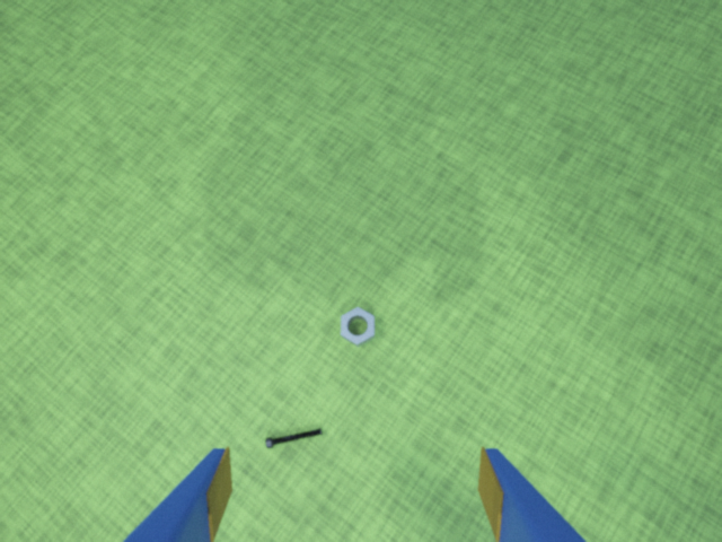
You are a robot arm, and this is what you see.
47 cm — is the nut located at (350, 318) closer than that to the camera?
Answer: yes
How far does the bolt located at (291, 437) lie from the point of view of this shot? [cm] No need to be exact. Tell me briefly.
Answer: In camera coordinates, the bolt located at (291, 437) has a depth of 26 cm.
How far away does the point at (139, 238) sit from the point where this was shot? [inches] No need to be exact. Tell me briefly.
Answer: The camera sees the point at (139, 238) at a depth of 12 in.
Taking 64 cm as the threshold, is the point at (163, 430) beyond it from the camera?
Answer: no
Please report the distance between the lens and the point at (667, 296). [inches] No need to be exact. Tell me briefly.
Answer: In camera coordinates, the point at (667, 296) has a depth of 11 in.
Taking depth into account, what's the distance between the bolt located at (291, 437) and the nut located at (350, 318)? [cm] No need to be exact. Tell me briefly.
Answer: From the bolt located at (291, 437) to the nut located at (350, 318) it is 7 cm.
